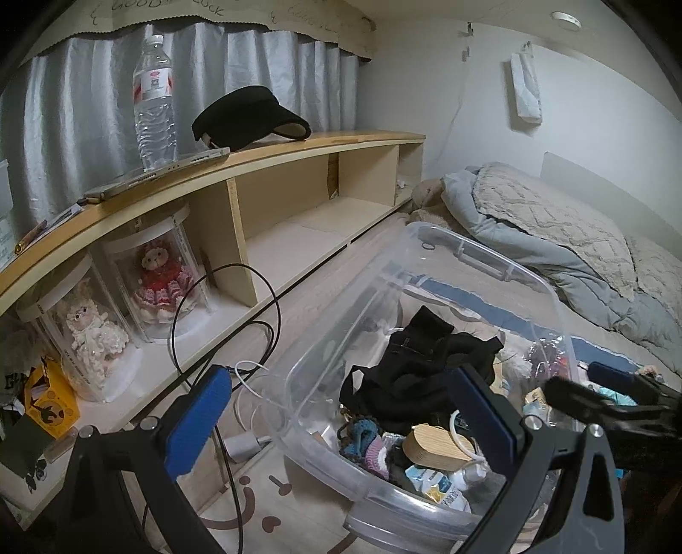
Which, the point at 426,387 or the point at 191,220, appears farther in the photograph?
the point at 191,220

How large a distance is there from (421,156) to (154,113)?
1.112 m

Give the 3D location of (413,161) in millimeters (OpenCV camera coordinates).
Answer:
(351, -614, 1084)

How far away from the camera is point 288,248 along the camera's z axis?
2.200ft

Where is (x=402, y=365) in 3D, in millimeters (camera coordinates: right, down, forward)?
(83, 94, 324)

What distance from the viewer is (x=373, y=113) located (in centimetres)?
104.3

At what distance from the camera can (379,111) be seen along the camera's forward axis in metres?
1.025

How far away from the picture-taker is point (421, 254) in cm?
40.4

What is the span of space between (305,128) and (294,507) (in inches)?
21.93

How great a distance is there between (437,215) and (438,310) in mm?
375

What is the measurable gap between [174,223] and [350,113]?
0.980m

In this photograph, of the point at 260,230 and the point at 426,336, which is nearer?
the point at 426,336

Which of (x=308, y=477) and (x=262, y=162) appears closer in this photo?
(x=308, y=477)

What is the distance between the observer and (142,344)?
381mm

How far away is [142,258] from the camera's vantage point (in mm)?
367

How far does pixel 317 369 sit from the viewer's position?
7.45 inches

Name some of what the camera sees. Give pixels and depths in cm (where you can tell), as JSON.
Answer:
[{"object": "water bottle", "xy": [155, 101]}, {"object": "clear plastic bin", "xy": [481, 256]}, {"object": "black visor", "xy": [252, 114], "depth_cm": 33.6}, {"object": "wooden shelf", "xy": [264, 157], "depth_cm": 36.7}]

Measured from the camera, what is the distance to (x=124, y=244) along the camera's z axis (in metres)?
0.279
